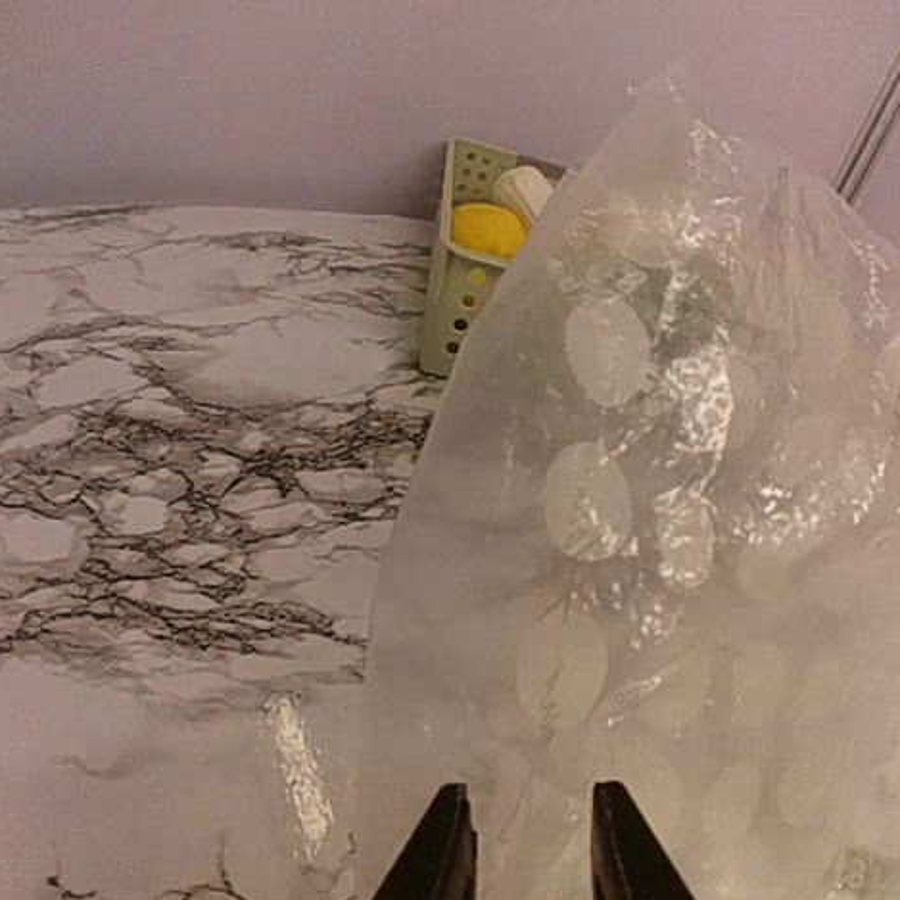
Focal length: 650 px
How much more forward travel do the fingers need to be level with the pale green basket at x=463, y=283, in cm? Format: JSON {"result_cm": 27.3}
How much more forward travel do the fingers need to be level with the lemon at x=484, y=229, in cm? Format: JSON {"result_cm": 39.8}
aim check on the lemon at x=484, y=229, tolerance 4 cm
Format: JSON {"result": false}
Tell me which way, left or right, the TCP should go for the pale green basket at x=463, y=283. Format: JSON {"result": "left"}
